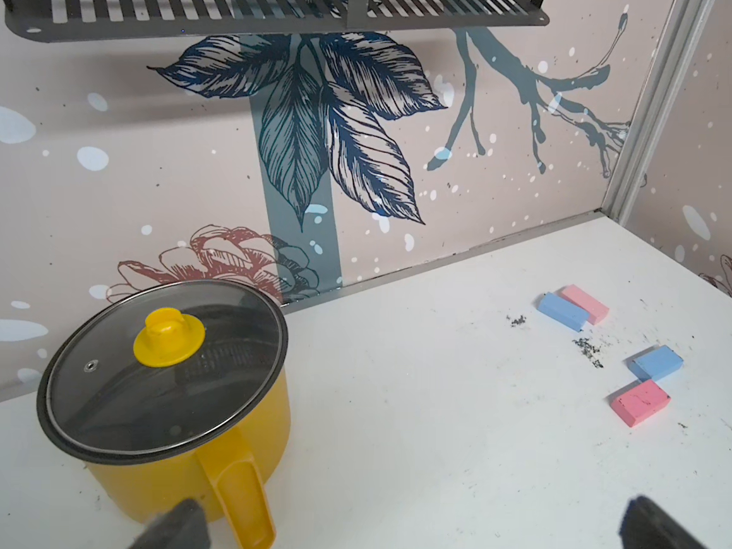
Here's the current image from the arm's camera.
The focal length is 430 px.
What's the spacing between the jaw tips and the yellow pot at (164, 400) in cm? 26.7cm
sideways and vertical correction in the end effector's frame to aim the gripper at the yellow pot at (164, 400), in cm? 17.2cm to the left / 11.9cm down
